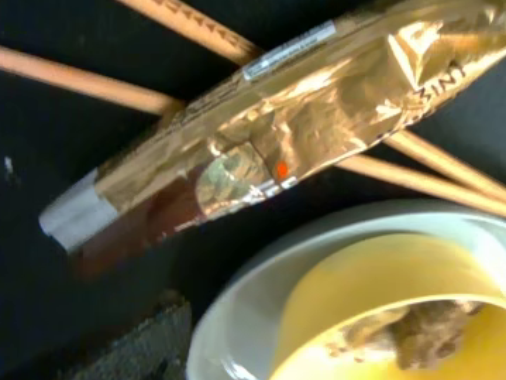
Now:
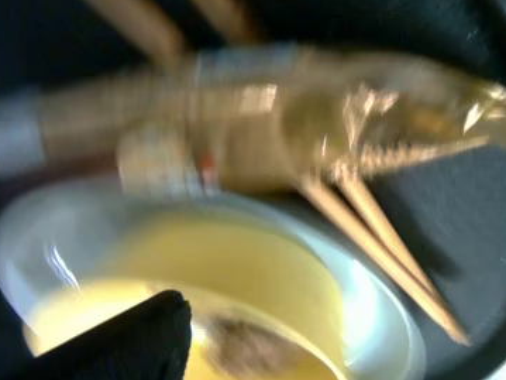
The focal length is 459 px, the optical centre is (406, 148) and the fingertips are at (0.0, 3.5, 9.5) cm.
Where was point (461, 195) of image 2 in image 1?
out of view
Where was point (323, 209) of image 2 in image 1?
[402, 182]
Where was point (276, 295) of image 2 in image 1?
[437, 277]
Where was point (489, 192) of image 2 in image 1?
out of view
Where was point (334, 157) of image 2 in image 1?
[399, 114]
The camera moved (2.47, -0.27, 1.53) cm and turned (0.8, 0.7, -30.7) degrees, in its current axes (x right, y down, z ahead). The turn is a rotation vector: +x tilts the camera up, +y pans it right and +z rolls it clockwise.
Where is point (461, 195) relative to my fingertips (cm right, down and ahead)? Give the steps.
In image 1: out of view, so can't triangulate
Depth ≈ 17.2 cm
Right of the camera = (x − centre x) × depth / focal length = (461 − 406) × 17.2 / 459 = 2.1 cm
Down from the camera = (y − centre y) × depth / focal length = (195 − 148) × 17.2 / 459 = 1.8 cm
Offset = (right, down, depth) − fingertips = (2.1, 1.8, 17.2) − (0.0, 3.5, 9.5) = (2.1, -1.7, 7.7) cm
If I closed now, would that point be between the fingertips? no
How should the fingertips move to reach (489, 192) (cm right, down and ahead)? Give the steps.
In image 1: out of view, so can't triangulate
Depth ≈ 17.1 cm
Right of the camera = (x − centre x) × depth / focal length = (489 − 406) × 17.1 / 459 = 3.1 cm
Down from the camera = (y − centre y) × depth / focal length = (192 − 148) × 17.1 / 459 = 1.6 cm
Offset = (right, down, depth) − fingertips = (3.1, 1.6, 17.1) − (0.0, 3.5, 9.5) = (3.1, -1.9, 7.6) cm
If I closed now, would that point be between the fingertips? no
